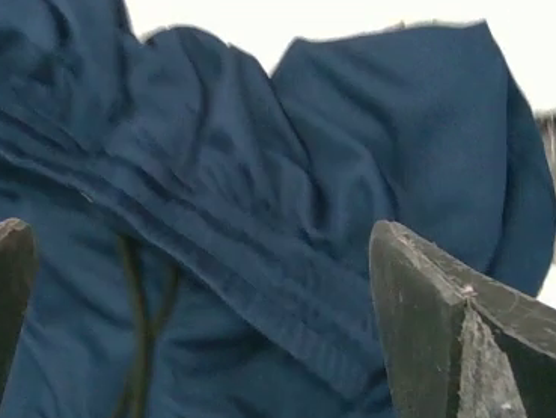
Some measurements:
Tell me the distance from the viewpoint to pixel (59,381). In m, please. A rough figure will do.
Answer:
0.36 m, roughly.
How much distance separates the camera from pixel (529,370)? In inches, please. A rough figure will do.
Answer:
Somewhere near 3 in.
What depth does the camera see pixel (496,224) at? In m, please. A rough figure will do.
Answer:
It's roughly 0.28 m from the lens.
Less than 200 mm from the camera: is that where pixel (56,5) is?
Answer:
no
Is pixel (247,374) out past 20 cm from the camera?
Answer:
yes
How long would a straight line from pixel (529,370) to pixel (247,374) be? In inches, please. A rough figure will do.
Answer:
My estimate is 11 in.
